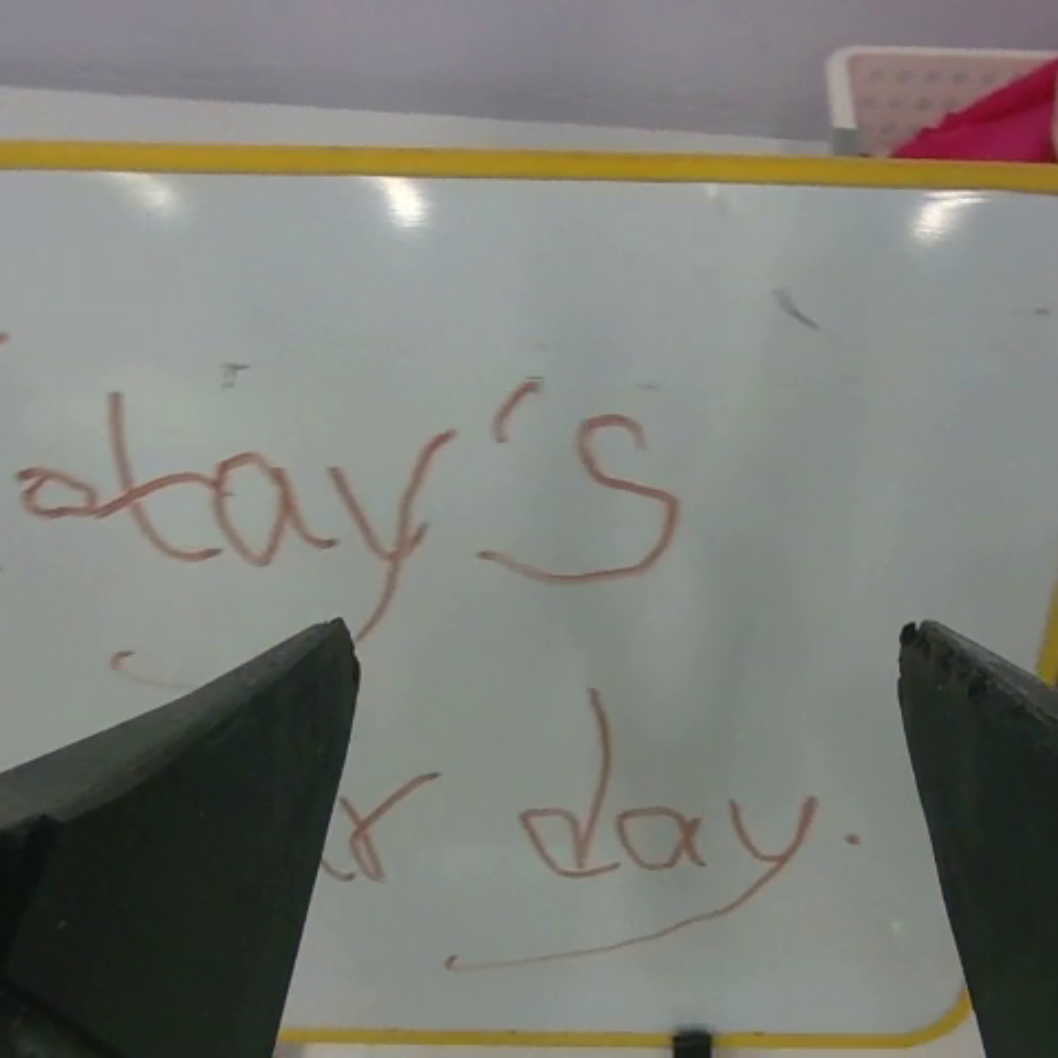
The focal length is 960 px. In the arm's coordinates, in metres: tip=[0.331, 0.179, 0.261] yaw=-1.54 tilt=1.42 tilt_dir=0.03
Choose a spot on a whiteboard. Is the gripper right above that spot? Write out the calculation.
Whiteboard: pixel (629, 419)
Spot straight below the gripper: (628, 851)
Error right in the picture ≈ 0.000 m
Error up in the picture ≈ 0.078 m
Picture right, in the arm's axes = (cos(yaw), sin(yaw)) = (cos(-1.54), sin(-1.54)) = (0.031, -1.000)
Picture up, in the arm's axes = (-sin(yaw), cos(yaw)) = (1.000, 0.031)
Move = error right * picture right + error up * picture up = 0.000 * (0.031, -1.000) + 0.078 * (1.000, 0.031) = (0.078, 0.002) m
Target = tip + move = (0.331, 0.179) + (0.078, 0.002) = (0.409, 0.181) m
Length of the move = sqrt(0.078^2 + 0.002^2) = 0.078 m
Lined up (within 0.02 m)? 0.078 >= 0.02, so no
